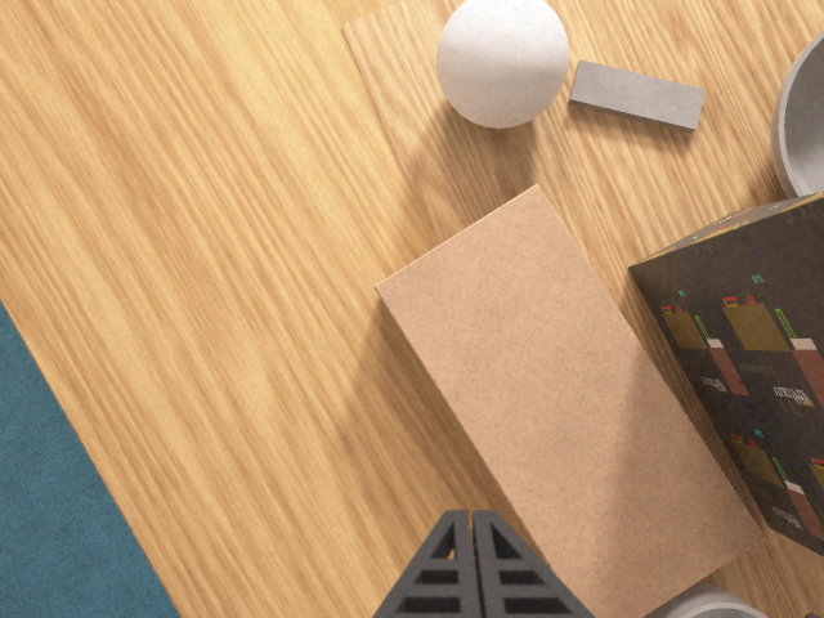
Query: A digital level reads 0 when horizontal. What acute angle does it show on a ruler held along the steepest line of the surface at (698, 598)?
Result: 87°
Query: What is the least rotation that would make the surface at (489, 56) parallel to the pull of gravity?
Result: 66°
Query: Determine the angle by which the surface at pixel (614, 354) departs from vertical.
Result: 90°
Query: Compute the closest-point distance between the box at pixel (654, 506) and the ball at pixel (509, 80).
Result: 3.3cm
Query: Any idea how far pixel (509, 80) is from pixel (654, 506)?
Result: 21.4cm
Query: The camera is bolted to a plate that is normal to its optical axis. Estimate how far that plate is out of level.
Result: 3°
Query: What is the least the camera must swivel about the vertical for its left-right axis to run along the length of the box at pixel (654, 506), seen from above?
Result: 58°
